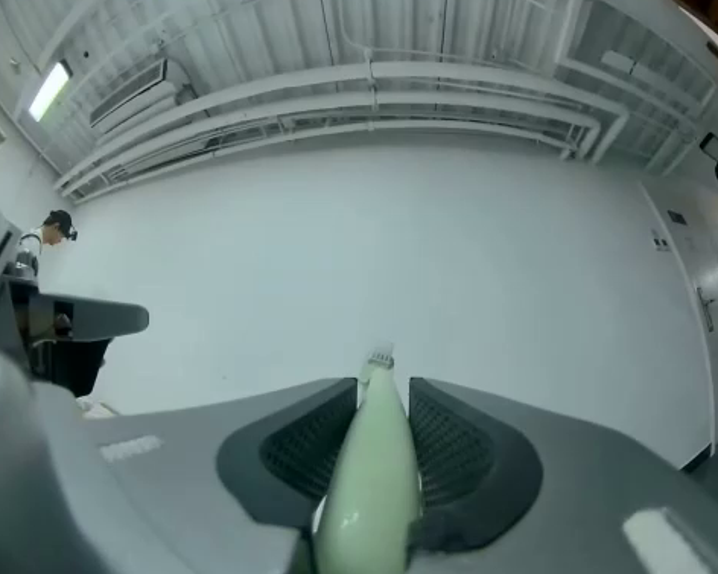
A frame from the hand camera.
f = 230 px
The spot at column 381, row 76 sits 92.3 cm from the camera.
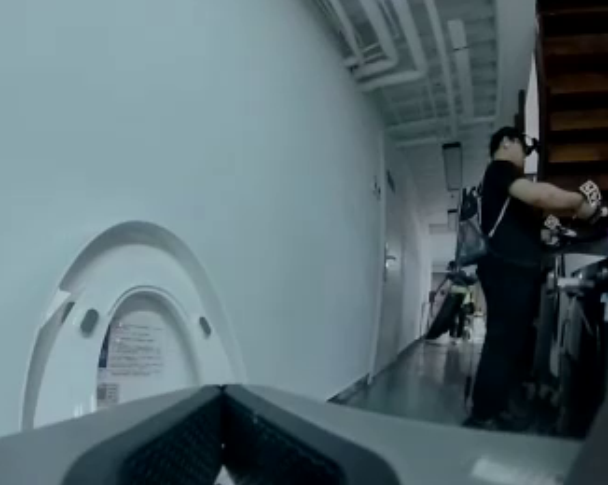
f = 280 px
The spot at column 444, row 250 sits 566.9 cm from the camera.
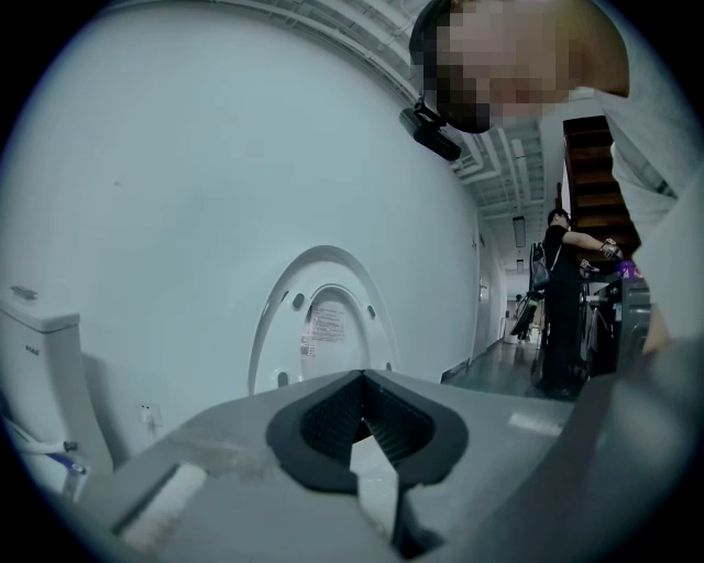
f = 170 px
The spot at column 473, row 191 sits 200.2 cm from the camera.
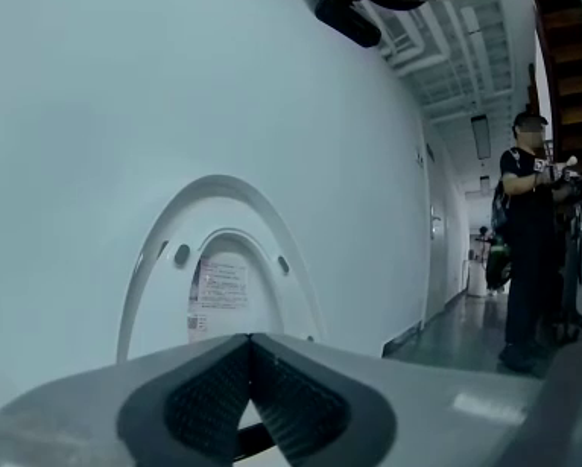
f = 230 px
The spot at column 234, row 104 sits 55.2 cm from the camera.
